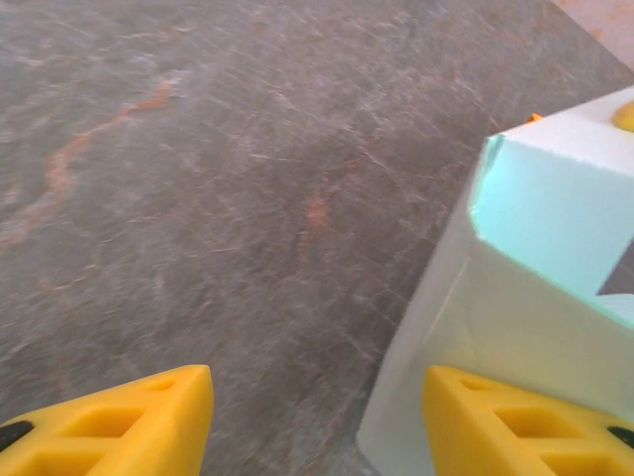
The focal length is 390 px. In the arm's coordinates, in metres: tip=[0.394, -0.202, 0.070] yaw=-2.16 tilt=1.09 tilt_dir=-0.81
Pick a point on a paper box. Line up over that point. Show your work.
Paper box: pixel (522, 302)
Where the gripper would land: (258, 421)
Error right in the picture: about 0.025 m
Error up in the picture: about 0.007 m
Picture right, in the arm's axes = (cos(yaw), sin(yaw)) = (cos(-2.16), sin(-2.16)) = (-0.556, -0.831)
Picture up, in the arm's axes = (-sin(yaw), cos(yaw)) = (0.831, -0.556)
Move = error right * picture right + error up * picture up = 0.025 * (-0.556, -0.831) + 0.007 * (0.831, -0.556) = (-0.008, -0.025) m
Target = tip + move = (0.394, -0.202) + (-0.008, -0.025) = (0.386, -0.227) m
Length of the move = sqrt((-0.008)^2 + (-0.025)^2) = 0.026 m
Lined up already (within 0.02 m)? 0.026 >= 0.02, so no
